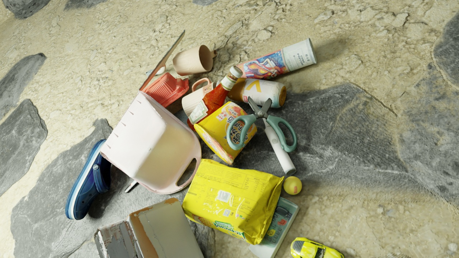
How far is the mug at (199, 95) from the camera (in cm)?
96.1
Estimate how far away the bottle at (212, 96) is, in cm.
87.0
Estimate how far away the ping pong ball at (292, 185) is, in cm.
72.4
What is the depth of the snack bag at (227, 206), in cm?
75.7
